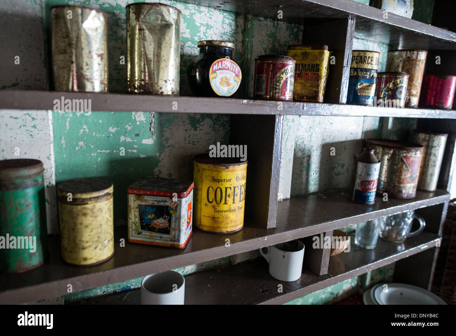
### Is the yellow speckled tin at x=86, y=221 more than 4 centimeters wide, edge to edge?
Yes.

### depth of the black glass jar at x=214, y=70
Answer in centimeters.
74.5 centimeters.

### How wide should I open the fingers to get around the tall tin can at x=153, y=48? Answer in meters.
0.089 meters.

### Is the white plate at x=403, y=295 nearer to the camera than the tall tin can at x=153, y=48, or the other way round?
The tall tin can.

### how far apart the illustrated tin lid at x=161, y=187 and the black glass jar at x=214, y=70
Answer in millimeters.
241 millimeters.

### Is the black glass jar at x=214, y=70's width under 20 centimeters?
Yes.

